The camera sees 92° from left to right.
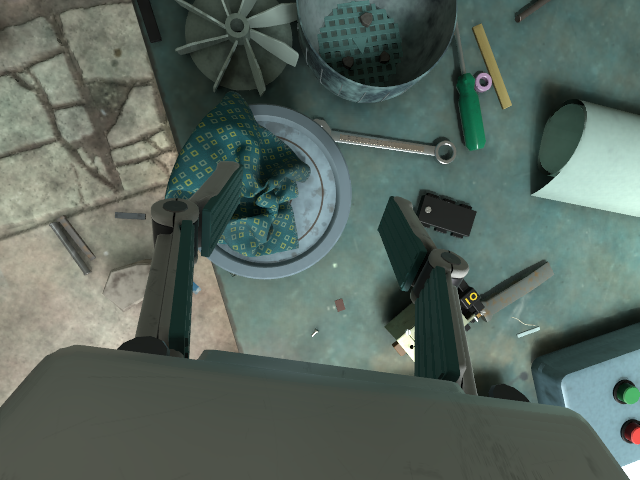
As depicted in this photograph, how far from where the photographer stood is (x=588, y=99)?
388 mm

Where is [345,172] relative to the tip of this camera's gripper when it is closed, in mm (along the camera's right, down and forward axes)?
(24, -39, 82)

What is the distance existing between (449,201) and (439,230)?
3.6cm

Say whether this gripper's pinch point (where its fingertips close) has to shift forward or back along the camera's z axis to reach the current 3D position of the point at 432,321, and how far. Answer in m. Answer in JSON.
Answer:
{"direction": "back", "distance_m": 0.063}

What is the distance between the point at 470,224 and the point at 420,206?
65 millimetres

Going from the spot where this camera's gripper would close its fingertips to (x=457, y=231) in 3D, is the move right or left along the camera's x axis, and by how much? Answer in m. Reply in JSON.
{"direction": "right", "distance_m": 0.166}

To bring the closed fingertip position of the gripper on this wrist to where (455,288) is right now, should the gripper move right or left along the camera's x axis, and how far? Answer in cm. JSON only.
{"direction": "right", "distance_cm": 5.9}

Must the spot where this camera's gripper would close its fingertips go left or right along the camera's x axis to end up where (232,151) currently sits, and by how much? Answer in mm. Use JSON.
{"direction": "left", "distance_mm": 60}

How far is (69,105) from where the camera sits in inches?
41.84

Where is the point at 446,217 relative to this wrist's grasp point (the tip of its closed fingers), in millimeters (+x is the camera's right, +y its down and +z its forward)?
(152, -10, 193)

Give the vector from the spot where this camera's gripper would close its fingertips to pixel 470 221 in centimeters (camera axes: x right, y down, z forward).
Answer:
(18.2, -0.6, 19.7)

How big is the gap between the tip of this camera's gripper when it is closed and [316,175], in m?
0.092

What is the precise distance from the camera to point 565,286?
1.312 feet

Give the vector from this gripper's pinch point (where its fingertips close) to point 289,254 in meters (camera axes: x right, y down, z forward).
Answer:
(-0.022, 0.028, 0.086)

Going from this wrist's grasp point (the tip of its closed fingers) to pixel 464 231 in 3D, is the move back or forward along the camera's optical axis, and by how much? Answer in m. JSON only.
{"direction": "forward", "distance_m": 0.197}

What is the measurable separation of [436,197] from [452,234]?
0.049 meters

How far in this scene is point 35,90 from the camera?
1044 millimetres

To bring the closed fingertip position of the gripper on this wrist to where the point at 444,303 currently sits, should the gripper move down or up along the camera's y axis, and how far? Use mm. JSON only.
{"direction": "down", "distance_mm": 38}

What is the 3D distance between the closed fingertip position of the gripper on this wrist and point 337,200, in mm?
88

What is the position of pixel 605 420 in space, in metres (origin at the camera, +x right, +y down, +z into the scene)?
(0.342, 0.216, 0.372)
